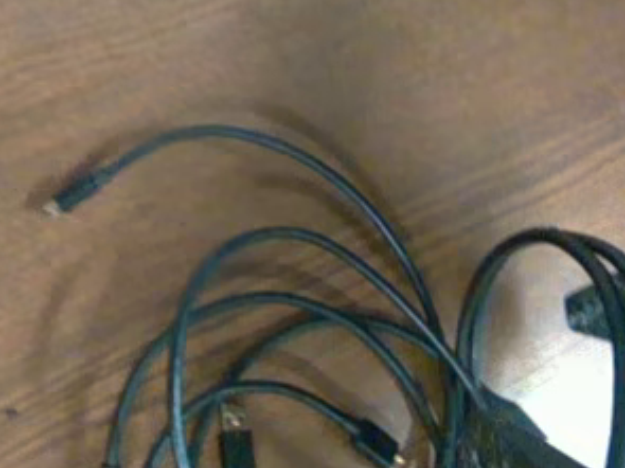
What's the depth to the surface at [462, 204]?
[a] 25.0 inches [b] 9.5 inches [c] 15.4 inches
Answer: c
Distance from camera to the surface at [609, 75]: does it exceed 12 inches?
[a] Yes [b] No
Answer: a
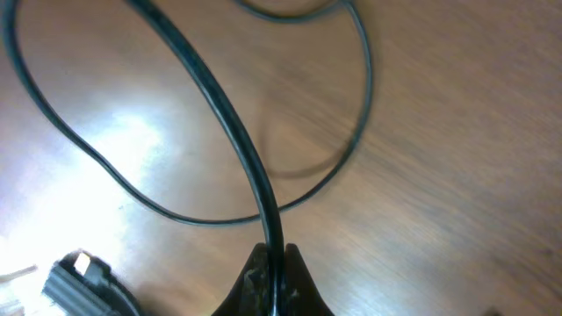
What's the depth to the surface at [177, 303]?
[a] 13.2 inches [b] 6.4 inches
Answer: a
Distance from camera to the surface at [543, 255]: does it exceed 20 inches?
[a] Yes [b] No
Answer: b
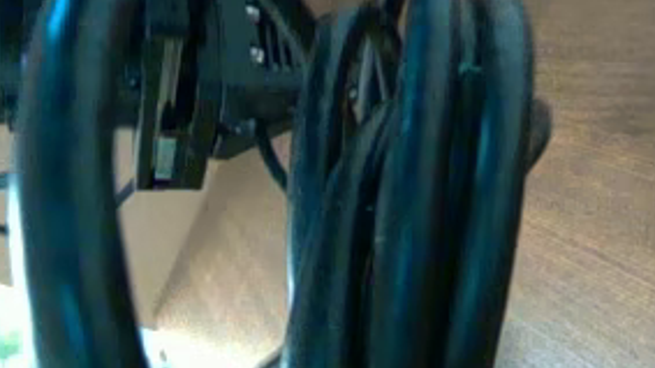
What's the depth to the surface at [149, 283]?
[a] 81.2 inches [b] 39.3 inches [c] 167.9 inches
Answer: b
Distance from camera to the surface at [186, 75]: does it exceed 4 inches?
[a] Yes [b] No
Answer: a
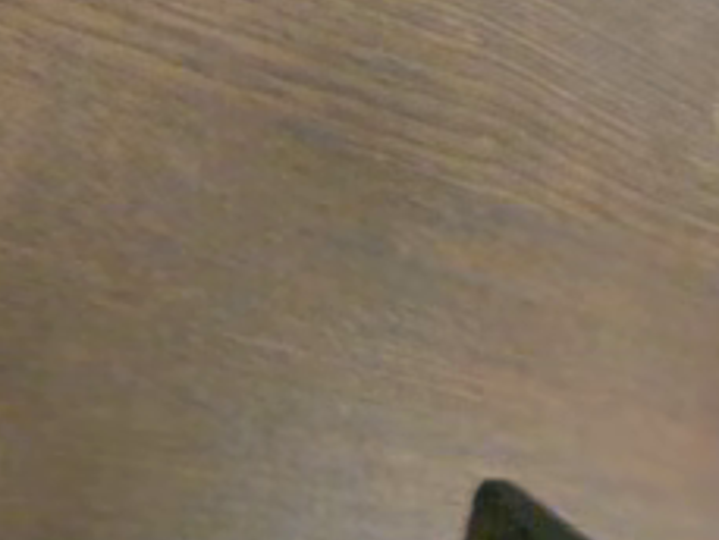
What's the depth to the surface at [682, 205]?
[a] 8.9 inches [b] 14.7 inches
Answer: b
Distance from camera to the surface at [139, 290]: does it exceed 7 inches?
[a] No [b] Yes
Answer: b
